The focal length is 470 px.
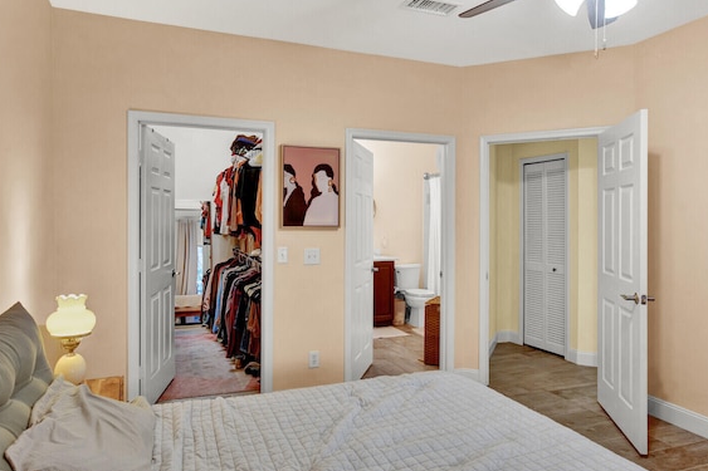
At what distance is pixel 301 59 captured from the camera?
11.2 feet

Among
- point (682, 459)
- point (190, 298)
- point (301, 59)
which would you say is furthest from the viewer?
point (190, 298)

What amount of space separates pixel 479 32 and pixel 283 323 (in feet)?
8.04

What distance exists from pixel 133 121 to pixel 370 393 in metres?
2.27

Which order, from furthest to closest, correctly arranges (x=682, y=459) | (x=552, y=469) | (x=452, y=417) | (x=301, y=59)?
1. (x=301, y=59)
2. (x=682, y=459)
3. (x=452, y=417)
4. (x=552, y=469)

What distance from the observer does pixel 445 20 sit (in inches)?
121

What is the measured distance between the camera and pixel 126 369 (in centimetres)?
301

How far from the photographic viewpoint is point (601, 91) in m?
3.58

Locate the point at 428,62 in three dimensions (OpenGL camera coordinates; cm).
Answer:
(59, 139, -378)

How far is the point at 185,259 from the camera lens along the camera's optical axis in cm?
650

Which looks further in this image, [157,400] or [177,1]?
[157,400]

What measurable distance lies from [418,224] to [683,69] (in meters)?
3.85

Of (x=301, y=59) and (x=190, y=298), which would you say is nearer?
(x=301, y=59)

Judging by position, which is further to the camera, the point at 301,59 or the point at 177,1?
the point at 301,59

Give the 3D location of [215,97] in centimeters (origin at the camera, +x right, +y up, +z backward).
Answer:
(-95, 95, -319)

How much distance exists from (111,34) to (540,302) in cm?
461

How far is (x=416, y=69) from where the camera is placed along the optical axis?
3763mm

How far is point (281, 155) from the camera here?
336cm

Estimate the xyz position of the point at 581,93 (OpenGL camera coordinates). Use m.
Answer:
(1.73, 1.08, -3.63)

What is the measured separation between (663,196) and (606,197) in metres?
0.38

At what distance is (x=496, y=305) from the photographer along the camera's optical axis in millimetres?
5392

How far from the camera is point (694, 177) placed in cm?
311

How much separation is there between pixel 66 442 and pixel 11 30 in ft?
6.10
